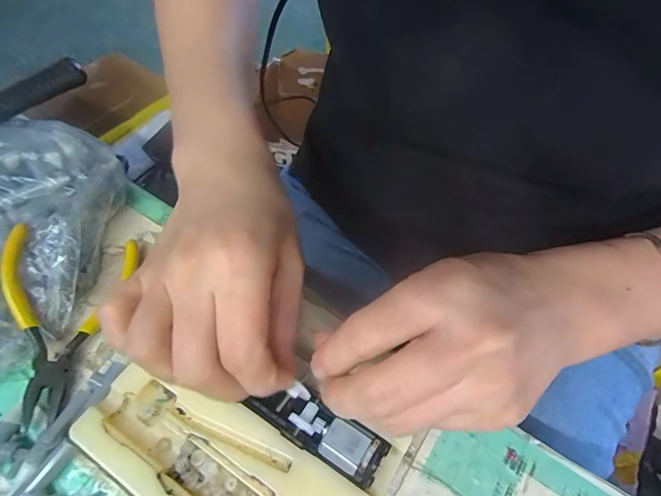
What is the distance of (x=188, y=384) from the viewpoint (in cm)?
16.1

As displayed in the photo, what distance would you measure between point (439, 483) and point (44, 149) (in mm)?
306

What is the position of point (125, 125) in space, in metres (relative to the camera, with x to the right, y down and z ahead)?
(-0.355, -0.213, 0.745)

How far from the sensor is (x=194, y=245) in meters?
0.17

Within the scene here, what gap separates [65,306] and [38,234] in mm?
47

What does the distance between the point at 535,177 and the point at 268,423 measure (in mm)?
181

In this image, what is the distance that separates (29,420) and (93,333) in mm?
50

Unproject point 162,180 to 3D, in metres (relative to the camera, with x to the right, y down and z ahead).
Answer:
(-0.279, -0.112, 0.711)

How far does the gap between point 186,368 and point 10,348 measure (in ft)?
0.45

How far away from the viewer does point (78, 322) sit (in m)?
0.26

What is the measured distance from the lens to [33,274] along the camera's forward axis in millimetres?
247

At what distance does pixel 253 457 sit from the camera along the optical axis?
19.3 cm

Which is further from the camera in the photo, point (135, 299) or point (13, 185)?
point (13, 185)

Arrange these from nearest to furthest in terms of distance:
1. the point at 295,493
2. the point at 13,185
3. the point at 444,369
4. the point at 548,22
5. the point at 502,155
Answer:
the point at 444,369, the point at 548,22, the point at 295,493, the point at 502,155, the point at 13,185

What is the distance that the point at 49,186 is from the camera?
0.872ft

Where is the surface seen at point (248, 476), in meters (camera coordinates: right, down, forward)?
(-0.036, 0.103, 0.191)

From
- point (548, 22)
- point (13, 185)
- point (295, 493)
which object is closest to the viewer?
point (548, 22)

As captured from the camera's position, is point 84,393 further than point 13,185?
No

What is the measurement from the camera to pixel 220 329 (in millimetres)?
160

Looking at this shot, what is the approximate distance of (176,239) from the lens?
184mm

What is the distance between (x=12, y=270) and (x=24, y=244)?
0.02 m

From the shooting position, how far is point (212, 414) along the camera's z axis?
205 mm

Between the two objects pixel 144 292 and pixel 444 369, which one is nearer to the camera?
pixel 444 369
